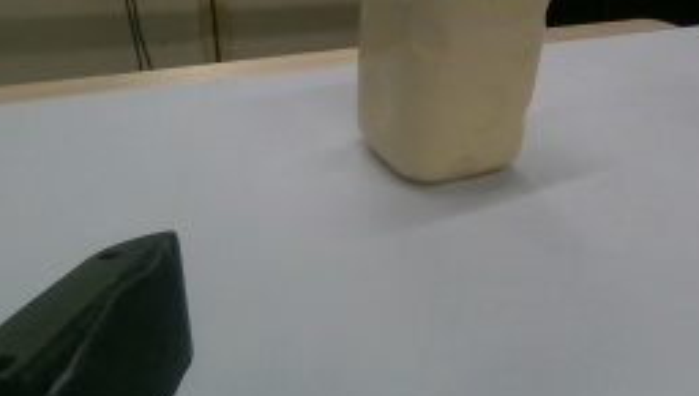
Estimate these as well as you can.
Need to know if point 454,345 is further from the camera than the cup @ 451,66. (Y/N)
N
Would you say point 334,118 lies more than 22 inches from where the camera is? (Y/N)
N
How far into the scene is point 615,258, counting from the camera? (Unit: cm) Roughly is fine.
It's 28 centimetres away.
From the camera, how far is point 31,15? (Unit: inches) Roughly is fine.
Roughly 51 inches.
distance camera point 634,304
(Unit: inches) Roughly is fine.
That's 10 inches.
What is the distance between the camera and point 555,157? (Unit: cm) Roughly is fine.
Depth: 36 centimetres.
